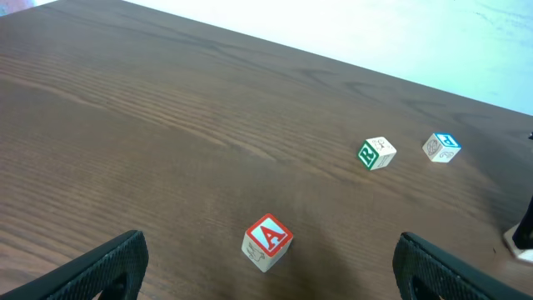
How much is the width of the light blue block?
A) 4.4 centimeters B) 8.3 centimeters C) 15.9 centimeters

A

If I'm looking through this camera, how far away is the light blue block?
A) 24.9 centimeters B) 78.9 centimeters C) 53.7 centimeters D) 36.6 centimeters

D

